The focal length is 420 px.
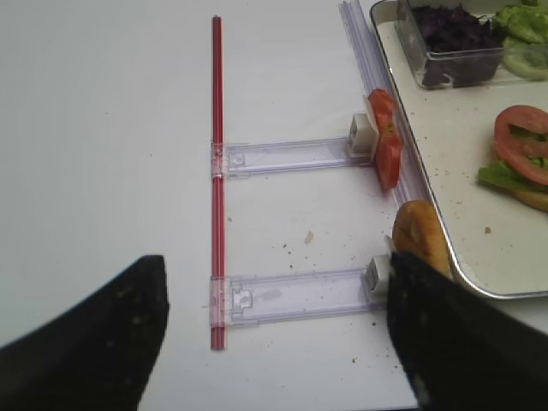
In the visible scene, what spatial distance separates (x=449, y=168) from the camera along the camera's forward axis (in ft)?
1.291

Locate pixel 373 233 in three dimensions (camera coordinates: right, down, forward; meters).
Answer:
(0.085, 0.041, 0.361)

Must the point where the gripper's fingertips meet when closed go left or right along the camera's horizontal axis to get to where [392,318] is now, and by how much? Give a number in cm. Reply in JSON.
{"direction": "right", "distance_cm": 3.1}

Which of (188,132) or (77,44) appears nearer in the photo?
(188,132)

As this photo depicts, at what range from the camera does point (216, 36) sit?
512 millimetres

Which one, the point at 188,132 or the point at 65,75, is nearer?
the point at 188,132

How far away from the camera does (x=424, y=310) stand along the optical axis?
9.5 cm

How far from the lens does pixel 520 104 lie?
1.423 feet

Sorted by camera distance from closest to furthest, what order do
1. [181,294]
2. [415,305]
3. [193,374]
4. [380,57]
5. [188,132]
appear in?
[415,305], [193,374], [181,294], [188,132], [380,57]

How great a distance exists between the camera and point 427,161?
0.399 meters

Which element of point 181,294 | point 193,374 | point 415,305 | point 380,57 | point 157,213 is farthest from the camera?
point 380,57

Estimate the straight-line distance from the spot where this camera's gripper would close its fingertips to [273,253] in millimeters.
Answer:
234

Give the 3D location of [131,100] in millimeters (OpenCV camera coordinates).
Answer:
(-155, -92, 456)

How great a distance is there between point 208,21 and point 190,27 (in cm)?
2.4

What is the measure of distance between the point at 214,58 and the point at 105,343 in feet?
1.468

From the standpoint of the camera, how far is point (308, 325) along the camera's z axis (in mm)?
320

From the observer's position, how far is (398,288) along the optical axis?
110 millimetres

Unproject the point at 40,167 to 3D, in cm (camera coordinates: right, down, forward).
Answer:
(-22.7, -1.7, 41.0)

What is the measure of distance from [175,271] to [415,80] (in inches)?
12.57

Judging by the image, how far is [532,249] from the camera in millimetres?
346

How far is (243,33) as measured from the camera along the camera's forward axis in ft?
1.687

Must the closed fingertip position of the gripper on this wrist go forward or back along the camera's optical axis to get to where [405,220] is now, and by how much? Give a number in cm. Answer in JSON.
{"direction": "forward", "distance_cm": 17.0}

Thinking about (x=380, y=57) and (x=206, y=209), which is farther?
(x=380, y=57)

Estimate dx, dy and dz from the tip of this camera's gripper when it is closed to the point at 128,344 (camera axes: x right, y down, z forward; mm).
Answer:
(-33, 7, -28)

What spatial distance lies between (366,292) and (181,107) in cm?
26.9

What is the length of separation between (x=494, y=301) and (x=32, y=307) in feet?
1.175

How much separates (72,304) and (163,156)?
154mm
